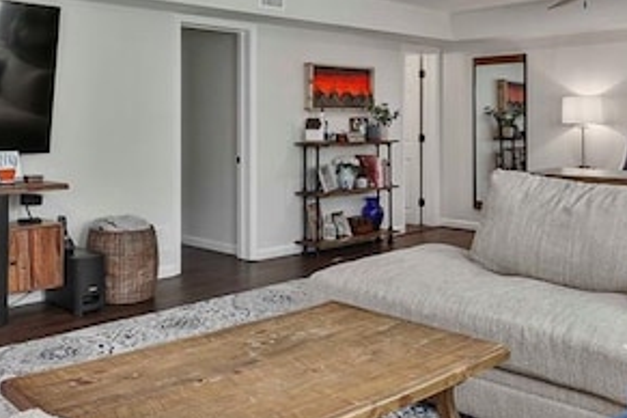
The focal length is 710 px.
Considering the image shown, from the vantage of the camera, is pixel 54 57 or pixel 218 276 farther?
pixel 218 276

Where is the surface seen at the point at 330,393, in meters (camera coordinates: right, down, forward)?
(0.04, 0.50, 2.07)

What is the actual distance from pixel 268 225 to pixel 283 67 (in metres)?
1.44

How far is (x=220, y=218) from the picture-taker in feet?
21.9

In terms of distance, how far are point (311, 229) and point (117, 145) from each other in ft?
7.63

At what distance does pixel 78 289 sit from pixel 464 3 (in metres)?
4.80

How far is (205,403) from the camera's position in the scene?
1.96m

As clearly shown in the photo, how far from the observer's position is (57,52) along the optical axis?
4550mm

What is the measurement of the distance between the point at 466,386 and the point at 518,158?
562 cm

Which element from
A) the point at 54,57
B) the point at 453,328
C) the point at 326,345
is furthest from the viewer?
the point at 54,57

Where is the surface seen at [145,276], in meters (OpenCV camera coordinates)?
(-1.17, 0.46, 4.85)

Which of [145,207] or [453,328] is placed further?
[145,207]

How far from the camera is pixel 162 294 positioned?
507 cm

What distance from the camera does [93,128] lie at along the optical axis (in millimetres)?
4951

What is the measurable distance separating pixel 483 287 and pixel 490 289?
4cm

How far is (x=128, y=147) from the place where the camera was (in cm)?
521

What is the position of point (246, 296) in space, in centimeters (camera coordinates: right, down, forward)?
(-49, 60, 508)

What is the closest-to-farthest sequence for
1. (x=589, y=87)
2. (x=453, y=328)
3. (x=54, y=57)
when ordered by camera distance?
(x=453, y=328), (x=54, y=57), (x=589, y=87)

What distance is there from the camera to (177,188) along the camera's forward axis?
5648 millimetres

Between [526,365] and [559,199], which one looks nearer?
[526,365]

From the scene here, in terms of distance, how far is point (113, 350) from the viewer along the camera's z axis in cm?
382

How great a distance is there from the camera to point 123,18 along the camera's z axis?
16.6ft

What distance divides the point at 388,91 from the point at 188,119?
2258mm
